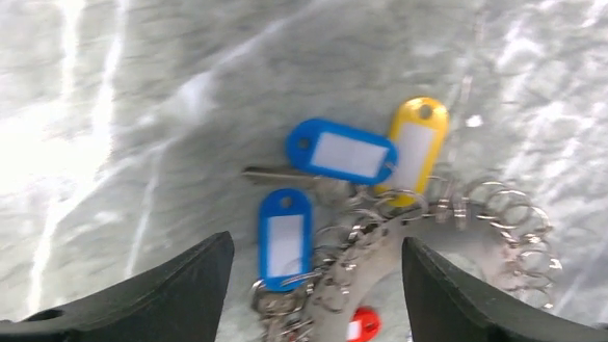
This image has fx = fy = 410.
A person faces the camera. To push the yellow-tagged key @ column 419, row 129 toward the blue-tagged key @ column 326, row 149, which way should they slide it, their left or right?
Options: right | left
right
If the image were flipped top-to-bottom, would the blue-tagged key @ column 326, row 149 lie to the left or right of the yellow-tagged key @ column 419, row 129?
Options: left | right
left
